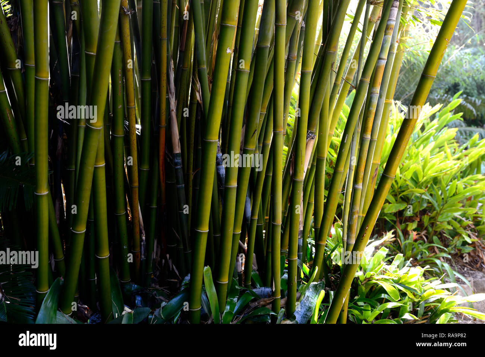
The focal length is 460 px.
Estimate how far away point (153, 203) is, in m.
1.93
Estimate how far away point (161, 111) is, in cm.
181.9
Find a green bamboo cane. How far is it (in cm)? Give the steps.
Position in the image: (119, 156)
Endpoints: (116, 32), (122, 282)
Apparent size = √((122 − 116)² + (282 − 32)²) = 250 px
Real size ≈ 95.0 cm
Distance = focal length × real size ÷ apparent size = 460 × 95.0 ÷ 250 = 174.8 cm
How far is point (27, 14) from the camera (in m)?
1.47
